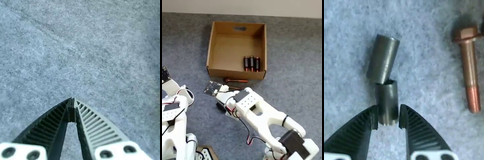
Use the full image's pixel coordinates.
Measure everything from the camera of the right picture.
Q1. Is the sleeve located at (387,103) at less than 5 centimeters from the camera?
A1. no

Q2. Is pixel (462,135) at less than 40 centimeters from the camera?
A2. yes

Q3. Is pixel (336,60) at less than 6 centimeters from the camera?
A3. no

Q4. Is pixel (386,122) at less than 7 centimeters from the camera?
A4. no

